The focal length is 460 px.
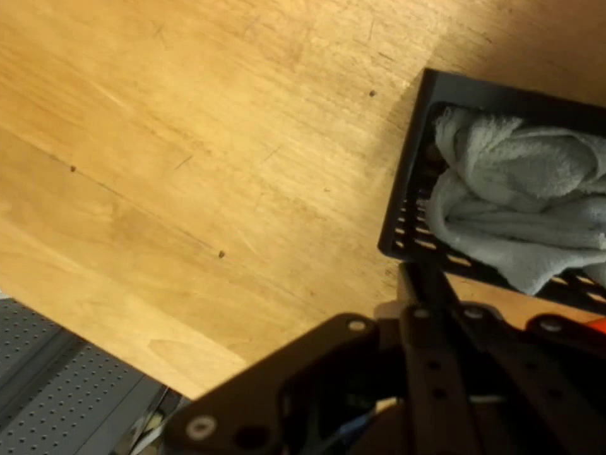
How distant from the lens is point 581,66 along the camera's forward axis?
26.6 centimetres

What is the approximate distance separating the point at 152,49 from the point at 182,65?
0.02m

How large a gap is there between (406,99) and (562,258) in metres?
0.16

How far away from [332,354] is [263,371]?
1.6 centimetres

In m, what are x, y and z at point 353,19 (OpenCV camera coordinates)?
(0.032, -0.131, 0.291)

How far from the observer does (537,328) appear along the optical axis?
0.381 feet

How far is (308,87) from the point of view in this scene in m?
0.31

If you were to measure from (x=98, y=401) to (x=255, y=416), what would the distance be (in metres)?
1.12

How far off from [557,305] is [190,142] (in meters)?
0.29

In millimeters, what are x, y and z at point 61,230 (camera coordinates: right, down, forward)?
(-202, 2, 405)

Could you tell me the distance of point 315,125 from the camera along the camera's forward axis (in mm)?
321

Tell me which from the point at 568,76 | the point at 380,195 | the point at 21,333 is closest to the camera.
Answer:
the point at 568,76

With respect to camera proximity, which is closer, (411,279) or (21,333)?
(411,279)

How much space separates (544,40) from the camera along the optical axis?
267mm

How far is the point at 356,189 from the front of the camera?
0.33 m

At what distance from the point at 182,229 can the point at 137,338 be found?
12.0 centimetres

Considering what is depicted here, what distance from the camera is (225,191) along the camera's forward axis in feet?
1.17

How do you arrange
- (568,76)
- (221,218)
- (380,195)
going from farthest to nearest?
(221,218) → (380,195) → (568,76)

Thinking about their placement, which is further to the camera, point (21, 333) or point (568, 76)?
point (21, 333)

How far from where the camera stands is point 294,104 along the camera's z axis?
32.0 centimetres

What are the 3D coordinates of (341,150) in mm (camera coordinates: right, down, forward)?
(27, -54, 322)

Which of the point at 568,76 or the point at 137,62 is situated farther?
the point at 137,62

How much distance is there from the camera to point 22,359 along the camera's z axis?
2.874 ft
